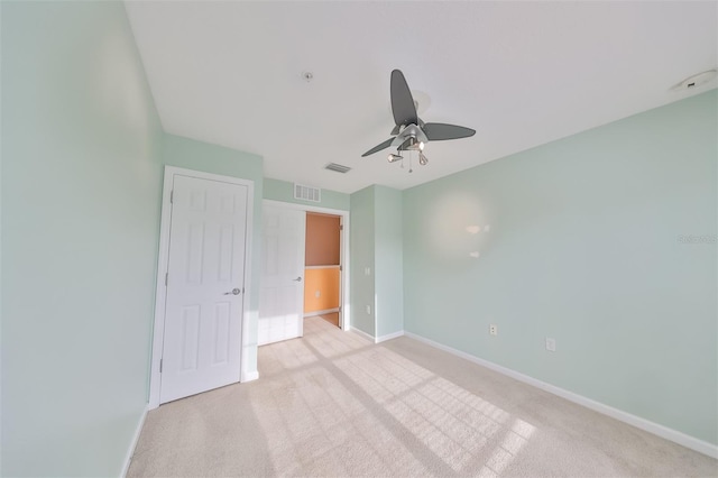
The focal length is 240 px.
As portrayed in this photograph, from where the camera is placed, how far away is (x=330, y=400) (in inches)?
85.0

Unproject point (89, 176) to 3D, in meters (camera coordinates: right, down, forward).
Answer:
(-1.02, -0.24, 0.91)

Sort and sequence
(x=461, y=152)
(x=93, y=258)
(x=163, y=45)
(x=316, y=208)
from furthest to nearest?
(x=316, y=208) > (x=461, y=152) > (x=163, y=45) > (x=93, y=258)

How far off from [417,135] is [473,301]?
2.31 meters

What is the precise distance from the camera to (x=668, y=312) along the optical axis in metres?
1.76

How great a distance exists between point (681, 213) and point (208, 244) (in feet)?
12.7

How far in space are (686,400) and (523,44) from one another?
2.63 metres

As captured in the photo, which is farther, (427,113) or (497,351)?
(497,351)

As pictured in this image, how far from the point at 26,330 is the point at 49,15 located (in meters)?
0.84

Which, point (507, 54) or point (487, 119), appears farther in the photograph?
point (487, 119)

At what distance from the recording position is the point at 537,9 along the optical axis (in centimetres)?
114

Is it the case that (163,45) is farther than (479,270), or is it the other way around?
(479,270)

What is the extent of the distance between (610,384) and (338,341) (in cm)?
289

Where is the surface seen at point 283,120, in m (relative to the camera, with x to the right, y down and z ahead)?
(-0.64, -1.01, 2.04)

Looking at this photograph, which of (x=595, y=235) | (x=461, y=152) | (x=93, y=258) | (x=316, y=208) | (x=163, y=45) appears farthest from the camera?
(x=316, y=208)

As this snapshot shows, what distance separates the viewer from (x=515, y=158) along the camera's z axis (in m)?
2.65

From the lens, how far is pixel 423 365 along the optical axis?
2.85 m

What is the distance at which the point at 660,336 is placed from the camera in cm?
179

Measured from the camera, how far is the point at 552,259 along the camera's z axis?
2355 mm

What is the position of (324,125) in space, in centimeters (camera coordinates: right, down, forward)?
(-30, -100, 210)

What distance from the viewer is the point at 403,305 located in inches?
156

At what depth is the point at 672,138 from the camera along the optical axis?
5.83 feet

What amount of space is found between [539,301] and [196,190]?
3.58 meters
